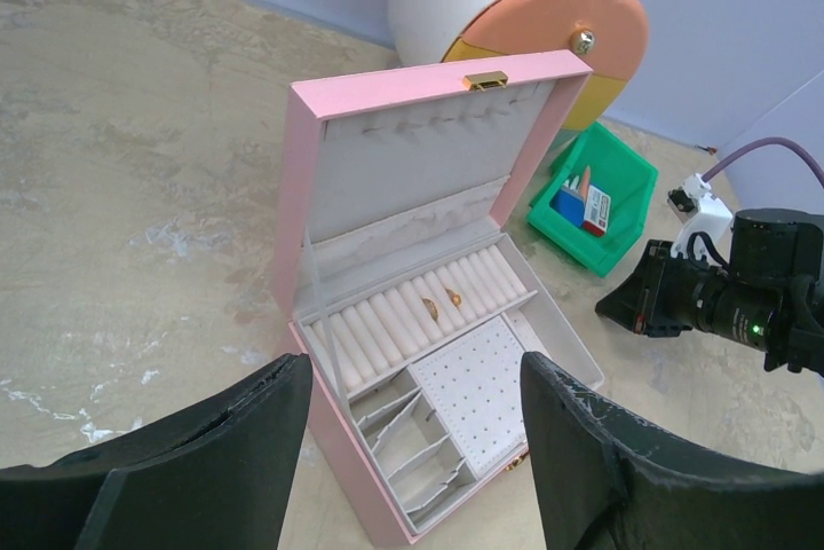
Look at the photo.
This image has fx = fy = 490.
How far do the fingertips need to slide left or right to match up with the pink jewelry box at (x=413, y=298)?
1.4 cm left.

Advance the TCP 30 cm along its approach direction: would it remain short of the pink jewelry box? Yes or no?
No.

